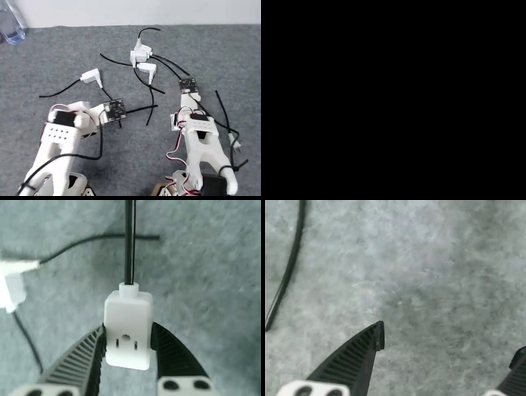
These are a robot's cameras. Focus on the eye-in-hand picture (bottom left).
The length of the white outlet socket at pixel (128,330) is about 0.056 m.
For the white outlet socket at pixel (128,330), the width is 0.031 m.
